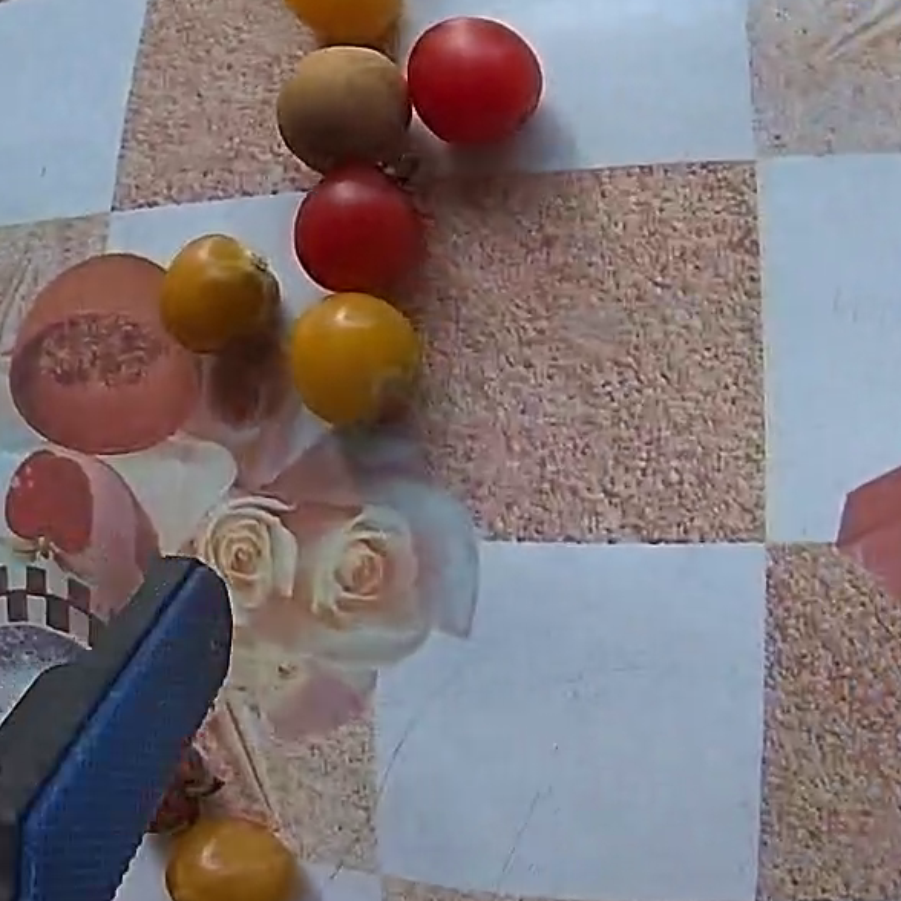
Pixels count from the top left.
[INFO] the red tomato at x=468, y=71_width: 2.3cm
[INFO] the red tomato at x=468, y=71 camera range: 15.2cm
